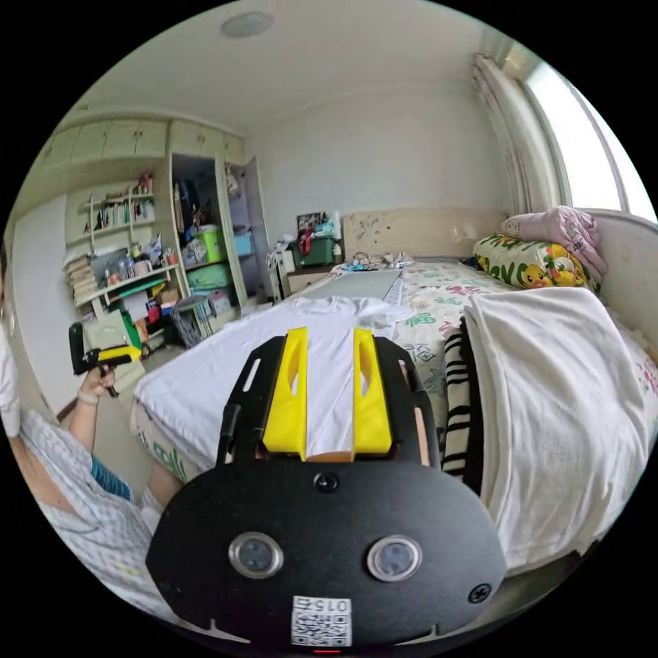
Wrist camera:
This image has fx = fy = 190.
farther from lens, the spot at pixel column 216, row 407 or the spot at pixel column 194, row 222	the spot at pixel column 194, row 222
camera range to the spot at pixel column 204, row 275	2.69m
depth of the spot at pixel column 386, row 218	2.56m
